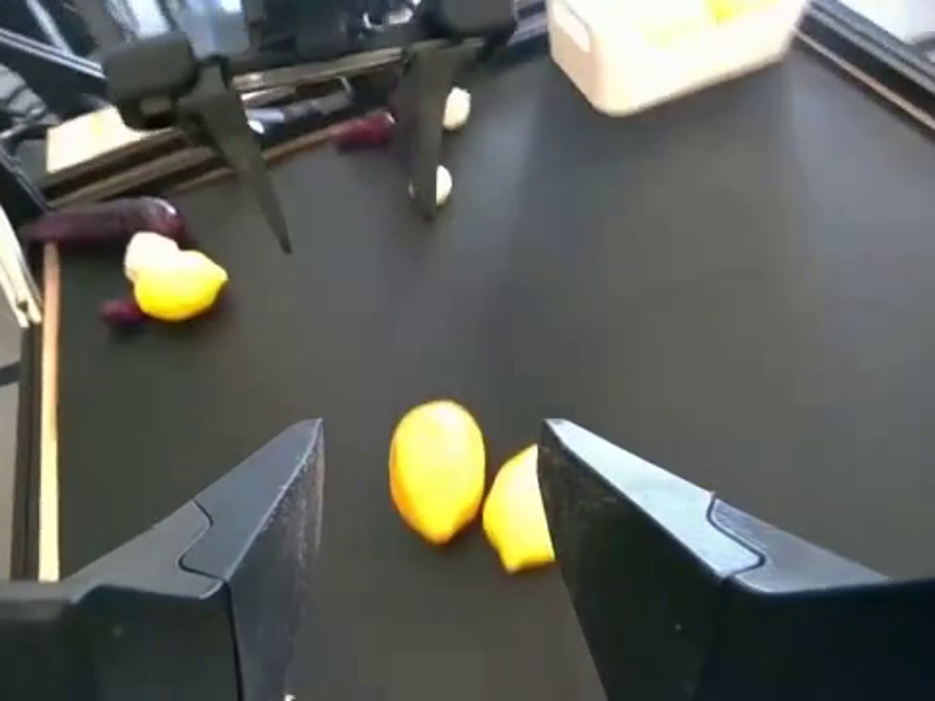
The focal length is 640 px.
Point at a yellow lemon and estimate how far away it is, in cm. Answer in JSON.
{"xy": [439, 444], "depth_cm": 36.0}
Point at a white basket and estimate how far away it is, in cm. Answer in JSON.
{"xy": [630, 71], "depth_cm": 52.1}
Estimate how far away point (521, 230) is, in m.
0.51
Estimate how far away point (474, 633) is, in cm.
34.8
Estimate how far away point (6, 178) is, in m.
0.58
